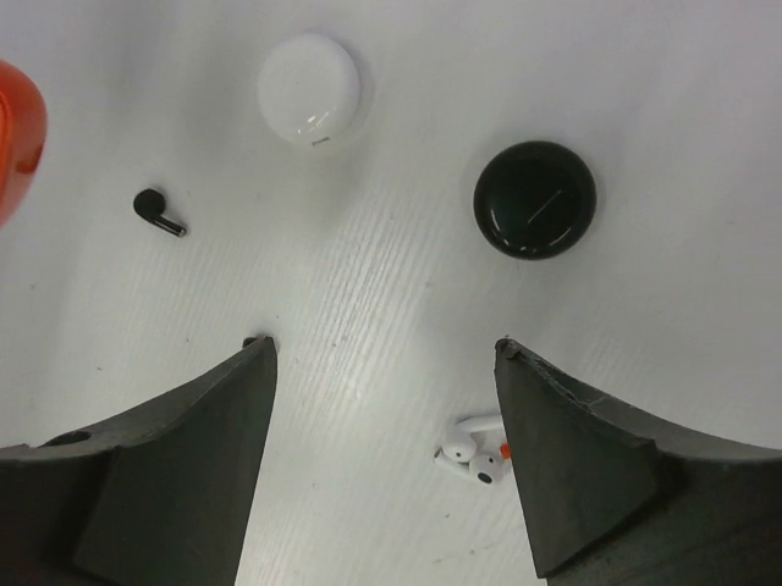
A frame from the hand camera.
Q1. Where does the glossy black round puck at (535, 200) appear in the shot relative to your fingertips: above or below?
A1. above

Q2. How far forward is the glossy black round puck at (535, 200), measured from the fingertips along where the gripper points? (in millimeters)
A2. 67

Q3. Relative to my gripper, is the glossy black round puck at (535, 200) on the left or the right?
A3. right

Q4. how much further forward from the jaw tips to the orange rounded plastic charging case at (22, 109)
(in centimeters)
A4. 2.7

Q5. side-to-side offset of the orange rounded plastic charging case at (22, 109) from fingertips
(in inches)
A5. left: 3.5

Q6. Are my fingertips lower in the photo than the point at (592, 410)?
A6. no

